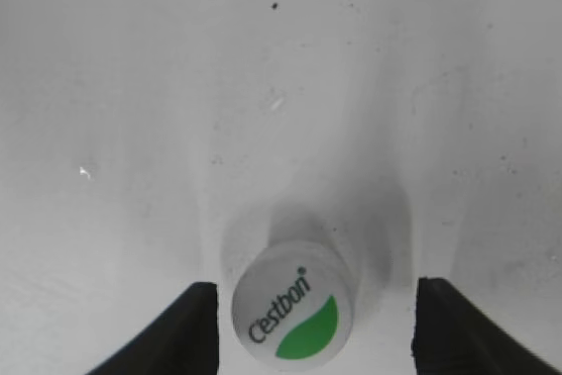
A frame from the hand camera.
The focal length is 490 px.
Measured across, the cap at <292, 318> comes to 32 millimetres.
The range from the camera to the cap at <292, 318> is 119 millimetres.
